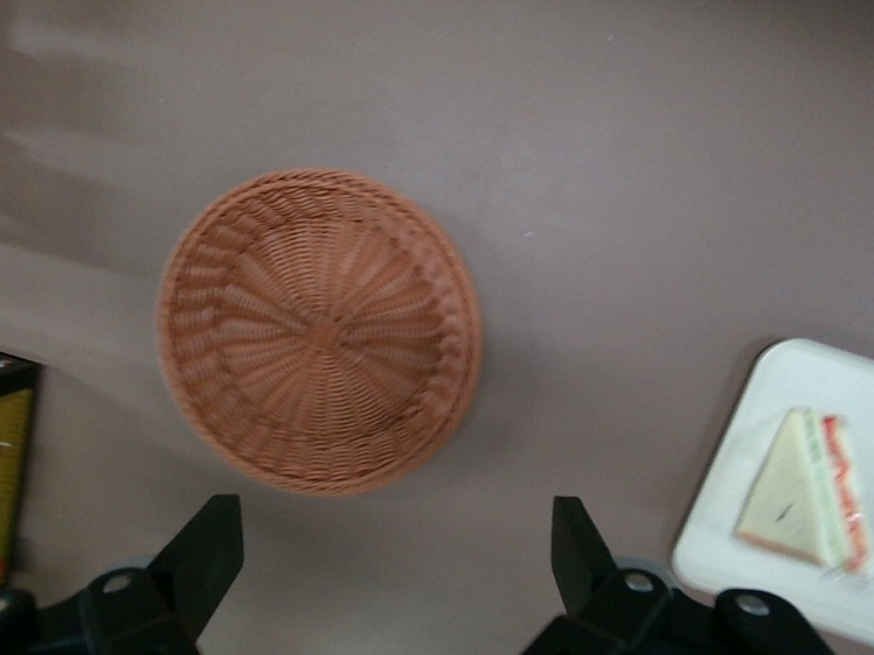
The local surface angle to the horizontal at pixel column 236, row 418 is 52°.
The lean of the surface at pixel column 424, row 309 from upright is 86°.
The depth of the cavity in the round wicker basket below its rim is 4 centimetres.
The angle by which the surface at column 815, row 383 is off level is 1°.
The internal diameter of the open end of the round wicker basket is 27 centimetres.
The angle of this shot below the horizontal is 80°.
